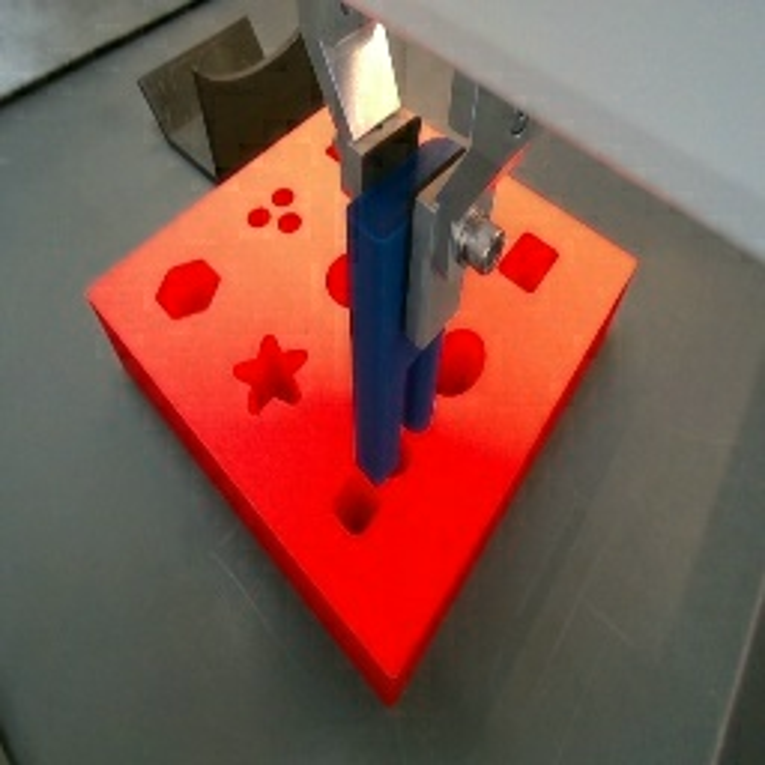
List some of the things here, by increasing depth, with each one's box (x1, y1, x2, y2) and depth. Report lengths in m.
1. red shape sorter board: [90, 114, 634, 702]; 0.252 m
2. dark metal bracket: [137, 18, 323, 182]; 0.346 m

